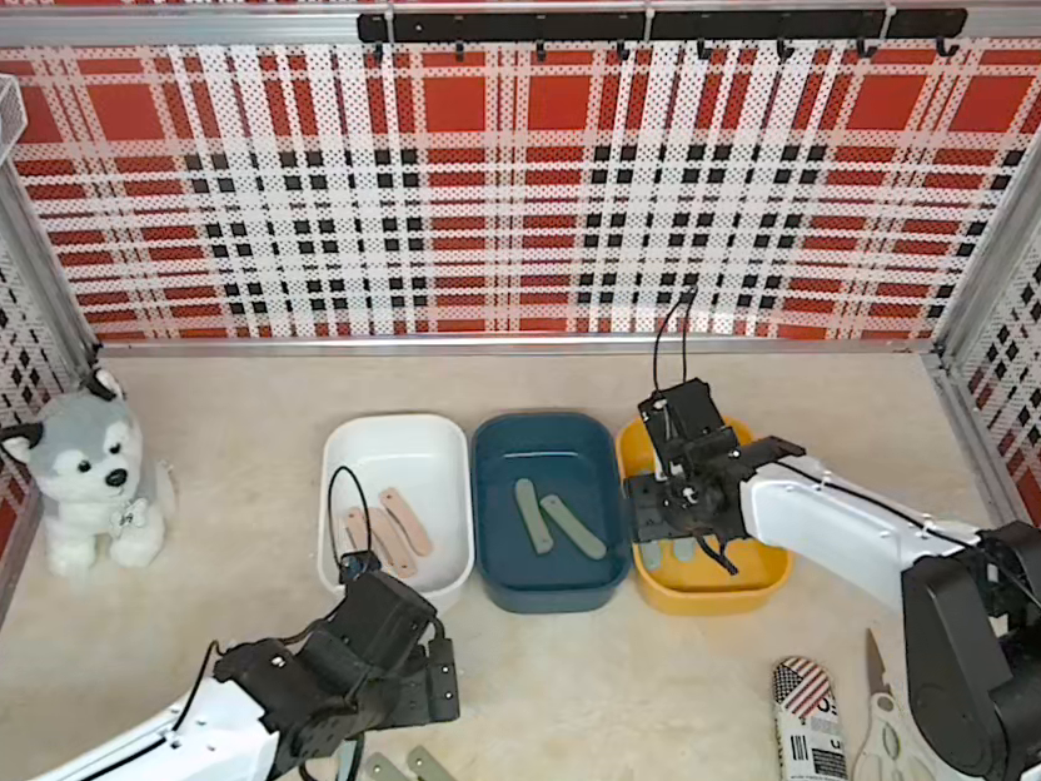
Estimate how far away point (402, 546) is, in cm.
103.6
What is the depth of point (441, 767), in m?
0.880
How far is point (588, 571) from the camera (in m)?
1.021
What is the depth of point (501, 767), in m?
0.881
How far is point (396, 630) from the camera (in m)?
0.658
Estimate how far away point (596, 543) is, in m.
1.031
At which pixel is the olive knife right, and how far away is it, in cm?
(593, 545), 103.0 cm
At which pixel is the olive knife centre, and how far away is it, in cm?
(526, 493), 107.6 cm
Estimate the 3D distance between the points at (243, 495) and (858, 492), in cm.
71.4
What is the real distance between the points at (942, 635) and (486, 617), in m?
0.547
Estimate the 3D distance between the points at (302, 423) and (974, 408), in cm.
89.0
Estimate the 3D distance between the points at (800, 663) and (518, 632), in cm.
28.5
